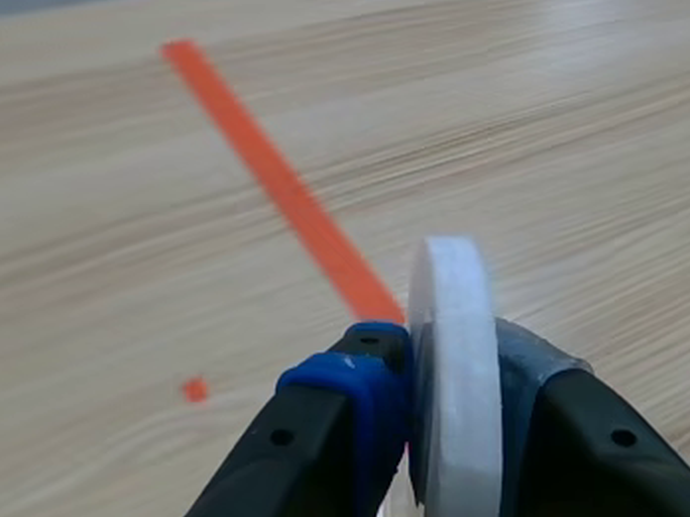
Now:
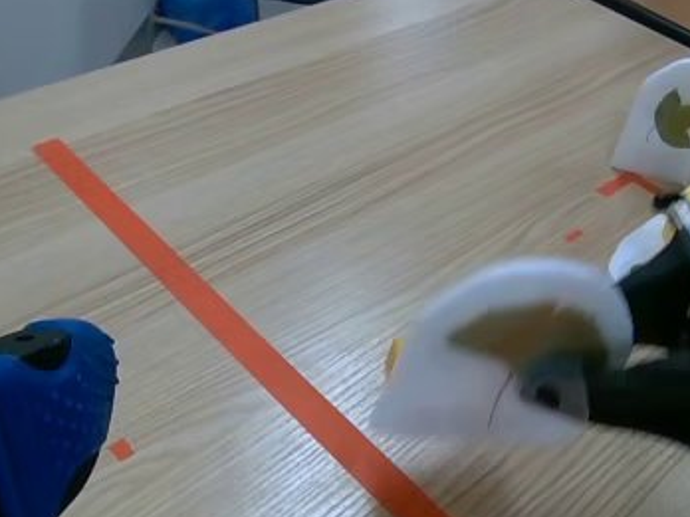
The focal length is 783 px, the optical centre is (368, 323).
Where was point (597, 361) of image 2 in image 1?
moved
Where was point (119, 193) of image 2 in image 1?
[246, 104]
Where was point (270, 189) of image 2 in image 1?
[418, 122]
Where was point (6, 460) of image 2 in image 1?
on the gripper
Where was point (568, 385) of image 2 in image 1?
moved
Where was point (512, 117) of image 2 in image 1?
out of view
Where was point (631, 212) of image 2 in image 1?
out of view
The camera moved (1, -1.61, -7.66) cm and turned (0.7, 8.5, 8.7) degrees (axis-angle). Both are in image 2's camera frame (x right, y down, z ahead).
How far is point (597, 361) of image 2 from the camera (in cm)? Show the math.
Same point in image 1: it moved, so can't triangulate
Depth ≈ 28.0 cm
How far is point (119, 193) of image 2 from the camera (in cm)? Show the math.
Same point in image 1: (246, 104)
Lens distortion: small
Corrected for the turn = (246, 104) rotated by (-0.7, -8.5, -8.7) degrees = (92, 137)
Shift in y = 137 - 193 = -56 px
Pixels from centre = 137 - 323 = -186 px
Depth = (focal length · move down - pixels from centre · move ahead) / shift = (783 · (-1.61) - (-186) · (-7.66)) / (-56) = (-1260.63 - 1424.76) / (-56) = -2685.39 / (-56) = 48.0 cm
